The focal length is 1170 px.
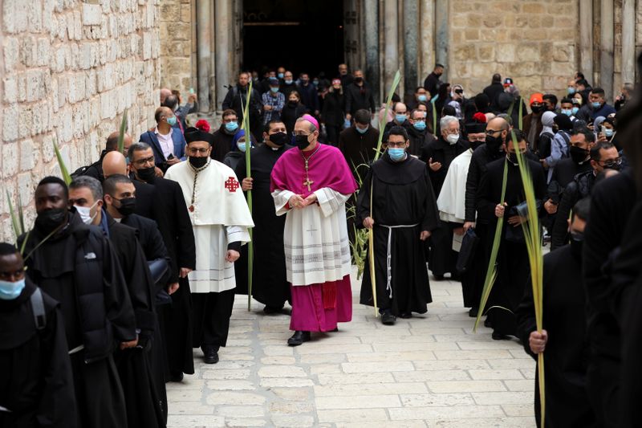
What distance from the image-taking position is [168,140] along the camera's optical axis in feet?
37.7

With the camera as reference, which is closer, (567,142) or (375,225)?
(375,225)

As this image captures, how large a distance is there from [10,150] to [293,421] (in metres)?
2.38

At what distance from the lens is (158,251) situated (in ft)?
22.3

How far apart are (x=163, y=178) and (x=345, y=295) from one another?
228 cm

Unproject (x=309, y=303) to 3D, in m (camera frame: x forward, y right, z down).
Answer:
(9.26, -0.09, 0.71)

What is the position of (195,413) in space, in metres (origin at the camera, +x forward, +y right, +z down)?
(7.43, -0.80, 1.27)

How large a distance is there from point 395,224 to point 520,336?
4.40 metres

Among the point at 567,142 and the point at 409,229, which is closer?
the point at 409,229

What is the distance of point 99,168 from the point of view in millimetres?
8188

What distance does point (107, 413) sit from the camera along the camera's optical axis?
552 centimetres

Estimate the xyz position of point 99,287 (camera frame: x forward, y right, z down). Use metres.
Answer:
(5.46, -1.03, 0.35)

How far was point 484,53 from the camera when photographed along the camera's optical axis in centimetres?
2222

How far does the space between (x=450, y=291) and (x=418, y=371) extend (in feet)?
10.1

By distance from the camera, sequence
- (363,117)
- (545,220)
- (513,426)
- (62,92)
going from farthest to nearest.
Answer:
(363,117) > (545,220) > (62,92) > (513,426)

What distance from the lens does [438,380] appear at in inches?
322

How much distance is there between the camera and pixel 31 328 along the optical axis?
4945 mm

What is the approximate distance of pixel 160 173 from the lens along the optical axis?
897 cm

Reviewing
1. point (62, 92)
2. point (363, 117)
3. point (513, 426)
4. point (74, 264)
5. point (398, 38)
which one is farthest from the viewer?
point (398, 38)

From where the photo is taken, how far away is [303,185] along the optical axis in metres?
9.30

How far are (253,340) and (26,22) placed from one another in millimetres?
3237

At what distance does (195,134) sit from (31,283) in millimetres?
3850

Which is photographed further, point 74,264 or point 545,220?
point 545,220
